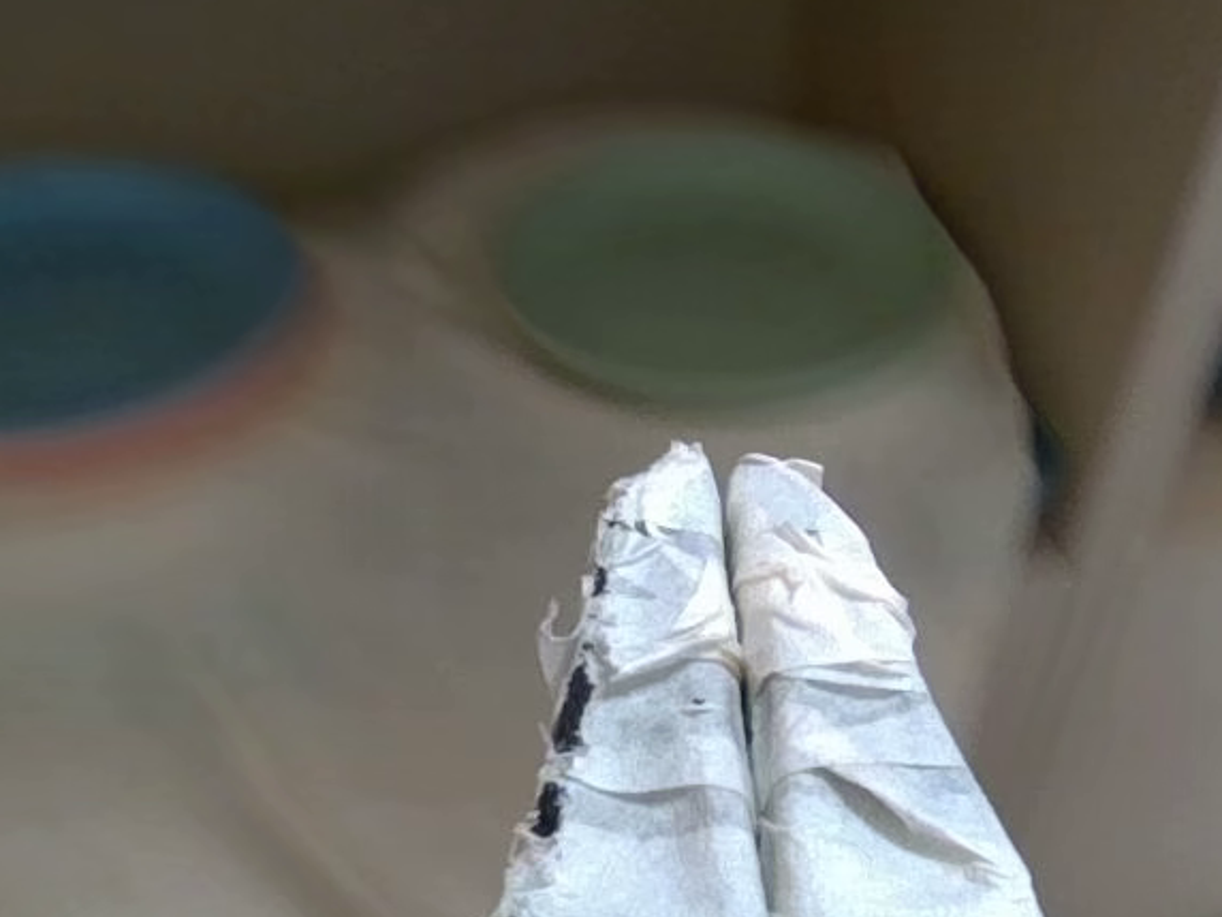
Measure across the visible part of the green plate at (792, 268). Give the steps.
Real size: about 19.1 cm
Endpoints: (497, 282), (954, 261)
Size in pixels = sqrt((954 - 497)^2 + (282 - 261)^2) = 457 px
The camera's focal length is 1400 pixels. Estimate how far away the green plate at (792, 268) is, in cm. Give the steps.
Distance = focal length * real size / size in pixels = 1400 * 19.1 / 457 = 58.5 cm
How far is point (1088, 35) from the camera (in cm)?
51.9
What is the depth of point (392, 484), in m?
0.485
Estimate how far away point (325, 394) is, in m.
0.506
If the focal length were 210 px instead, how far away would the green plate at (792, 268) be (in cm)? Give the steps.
Distance = focal length * real size / size in pixels = 210 * 19.1 / 457 = 8.8 cm
